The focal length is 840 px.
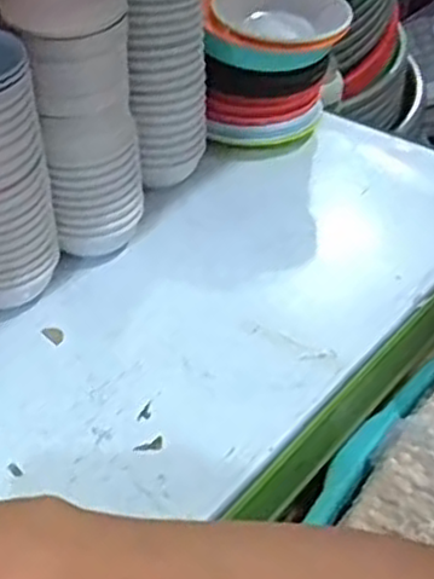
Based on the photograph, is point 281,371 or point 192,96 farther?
point 192,96

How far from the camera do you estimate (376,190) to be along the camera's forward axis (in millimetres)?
764

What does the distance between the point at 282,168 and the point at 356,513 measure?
36.2 cm

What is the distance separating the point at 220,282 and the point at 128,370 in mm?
137

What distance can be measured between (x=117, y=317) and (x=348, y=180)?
0.27 m

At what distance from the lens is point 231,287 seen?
2.273ft

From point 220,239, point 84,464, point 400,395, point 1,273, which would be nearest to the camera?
point 84,464

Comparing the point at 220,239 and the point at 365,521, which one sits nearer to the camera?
the point at 365,521

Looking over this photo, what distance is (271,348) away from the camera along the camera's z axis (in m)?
0.62

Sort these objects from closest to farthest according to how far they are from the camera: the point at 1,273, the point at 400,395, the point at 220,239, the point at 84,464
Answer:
1. the point at 84,464
2. the point at 1,273
3. the point at 400,395
4. the point at 220,239

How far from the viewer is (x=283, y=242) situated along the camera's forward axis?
0.73m

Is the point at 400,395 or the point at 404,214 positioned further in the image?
the point at 404,214

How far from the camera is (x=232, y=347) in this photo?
2.046ft

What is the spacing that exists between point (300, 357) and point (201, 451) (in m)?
0.11

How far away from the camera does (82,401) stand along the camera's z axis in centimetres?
56.9

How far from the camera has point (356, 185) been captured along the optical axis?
0.77 m

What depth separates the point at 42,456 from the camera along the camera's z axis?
53.5 cm

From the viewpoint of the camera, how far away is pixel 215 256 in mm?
722

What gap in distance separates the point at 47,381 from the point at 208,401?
0.369 ft

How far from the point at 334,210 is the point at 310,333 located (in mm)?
175

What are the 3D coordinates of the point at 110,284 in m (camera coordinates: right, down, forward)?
(-0.085, -0.004, 0.668)

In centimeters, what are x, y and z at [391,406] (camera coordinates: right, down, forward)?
(13.1, 8.9, 66.6)

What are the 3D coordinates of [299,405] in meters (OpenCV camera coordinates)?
(0.054, 0.077, 0.577)
